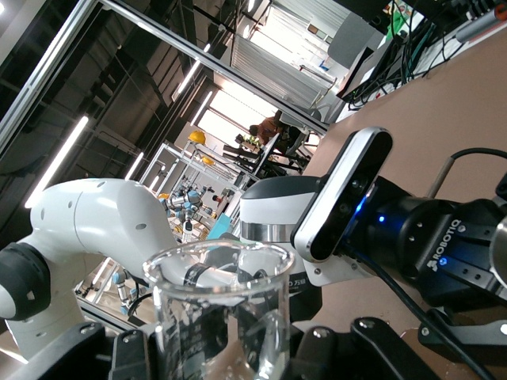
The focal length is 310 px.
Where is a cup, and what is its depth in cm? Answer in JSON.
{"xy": [220, 290], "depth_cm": 9.1}
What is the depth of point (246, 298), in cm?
9.4
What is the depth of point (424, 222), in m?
0.192
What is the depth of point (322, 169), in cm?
112.7
